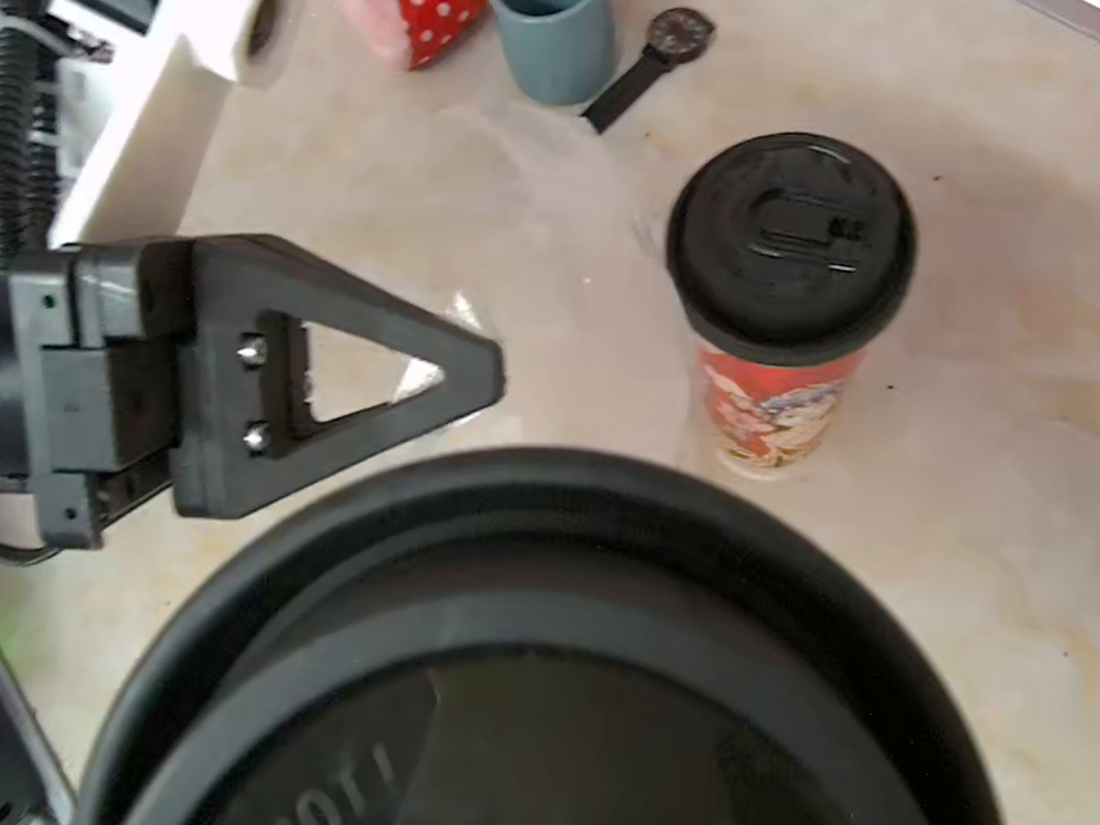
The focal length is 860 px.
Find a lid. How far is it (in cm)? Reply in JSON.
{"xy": [794, 232], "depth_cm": 30.4}
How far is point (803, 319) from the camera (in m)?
0.297
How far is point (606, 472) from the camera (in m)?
0.077
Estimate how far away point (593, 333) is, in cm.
51.3
